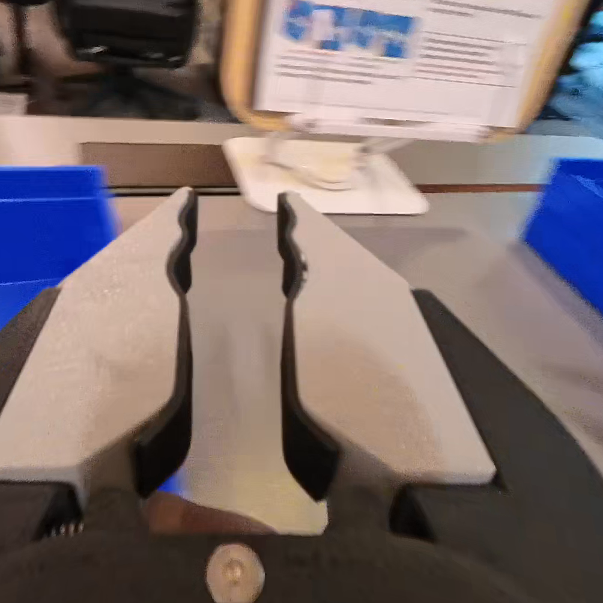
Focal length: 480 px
**How much distance separates the camera from the spot at column 79, row 358 (cm)?**
7.7 cm

**how far is it the spot at column 338, row 262 to the spot at column 559, row 292
Give it in cm.**
51.8 cm

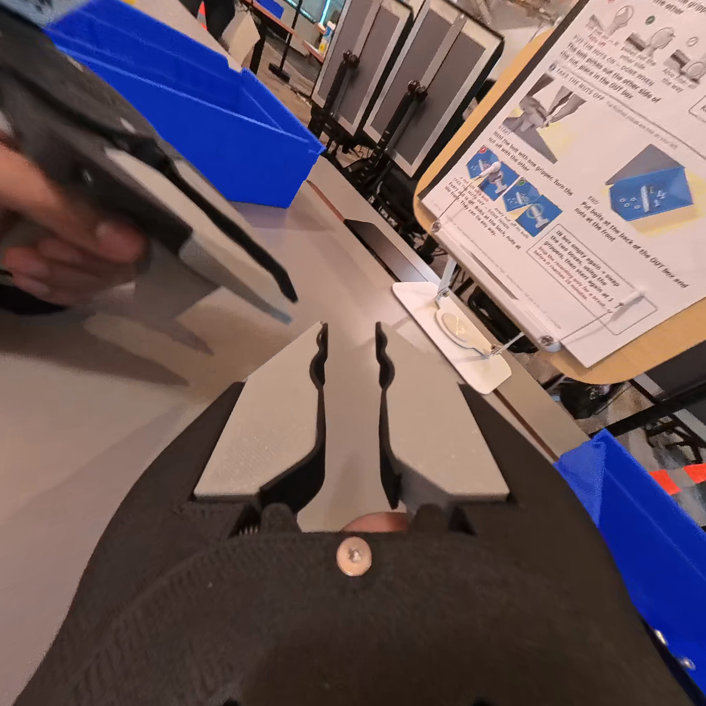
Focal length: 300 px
**How much distance separates the camera from the spot at column 126, row 465 (cm)?**
16.7 cm

**how far is it the spot at column 316, row 207 to the spot at column 347, row 162
Give it in cm.**
358.4 cm

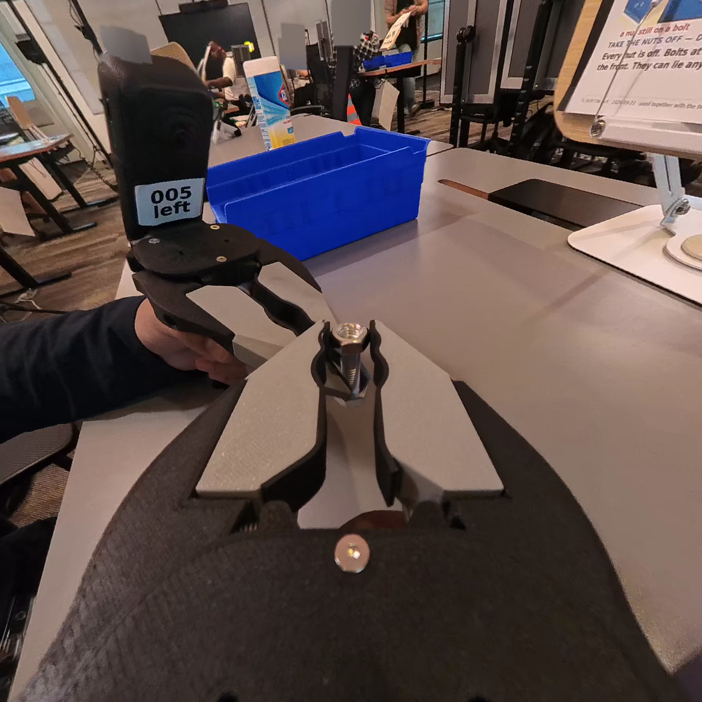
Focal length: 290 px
**How much distance separates the camera from the spot at column 18, row 316 (cm)?**
204.3 cm

**how far is it the spot at column 275, row 468 to the spot at column 421, row 233
Give it in cm.**
43.2 cm

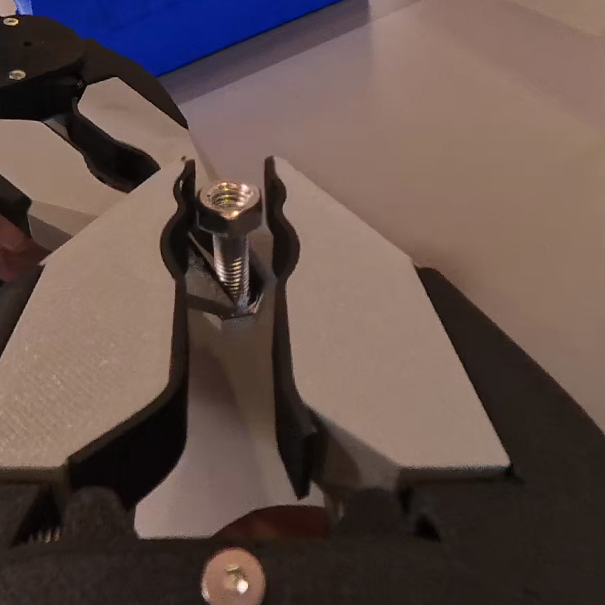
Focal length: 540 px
**How much distance separates the camera from the spot at column 78, row 594 (cm)?**
5.2 cm

**how far is it the spot at column 472, row 474 to the spot at column 63, row 479
Give it in cm.**
4.8 cm

